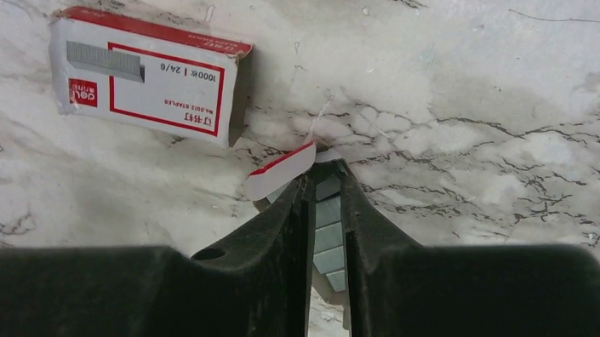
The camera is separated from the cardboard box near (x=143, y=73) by 13.3 cm.
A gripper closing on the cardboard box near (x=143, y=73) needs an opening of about 3.9 cm.
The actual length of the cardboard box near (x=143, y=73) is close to 7.0 cm.
